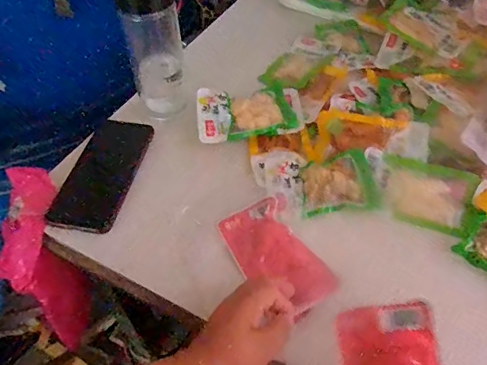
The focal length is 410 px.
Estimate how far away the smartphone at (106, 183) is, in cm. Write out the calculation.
Edges: (128, 122), (74, 229)
Physical size parallel to the image plane ≈ 14.9 cm
Apparent size = √((128 − 74)² + (229 − 122)²) = 120 px
Depth = focal length × physical size ÷ apparent size = 410 × 14.9 ÷ 120 = 50.9 cm
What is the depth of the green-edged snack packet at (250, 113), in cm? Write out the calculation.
Edges: (197, 116), (303, 116)
Physical size parallel to the image plane ≈ 14.5 cm
Apparent size = 303 − 197 = 106 px
Depth = focal length × physical size ÷ apparent size = 410 × 14.5 ÷ 106 = 56.1 cm
